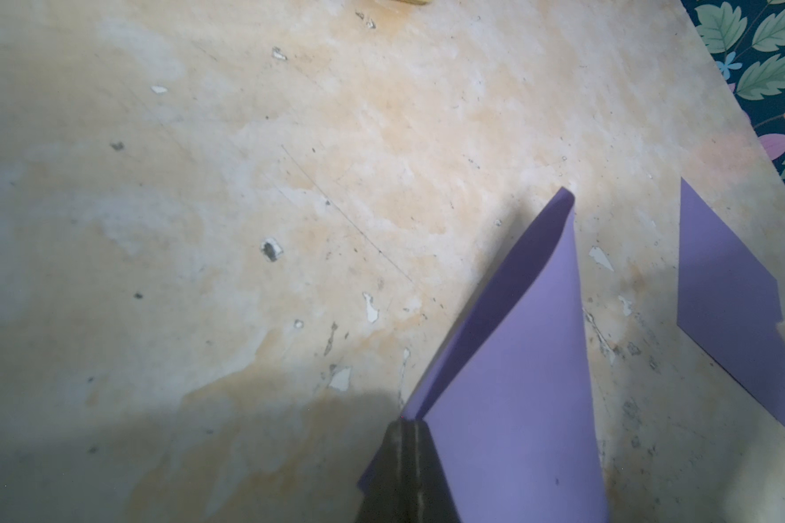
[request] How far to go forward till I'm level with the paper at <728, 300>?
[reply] 12.9 centimetres
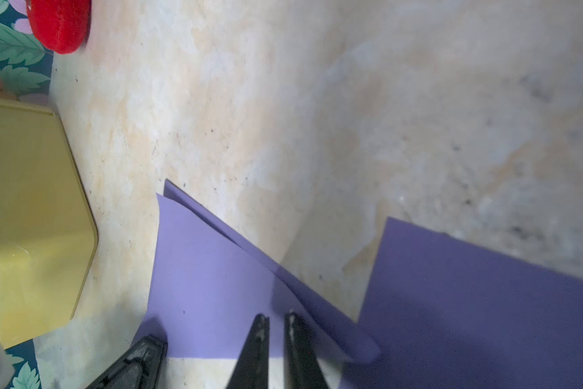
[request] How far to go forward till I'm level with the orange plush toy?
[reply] 17.2 centimetres
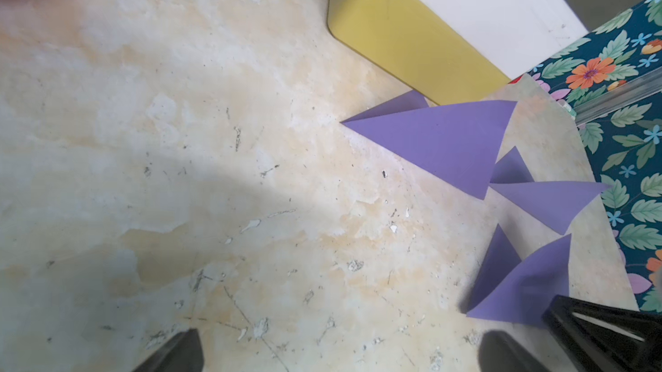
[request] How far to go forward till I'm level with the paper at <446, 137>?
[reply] 19.6 centimetres
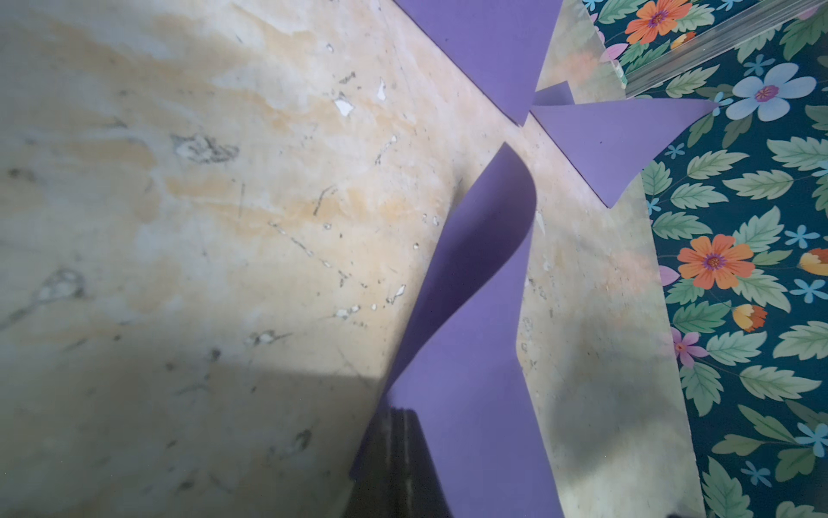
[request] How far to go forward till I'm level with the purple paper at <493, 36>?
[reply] 14.1 centimetres
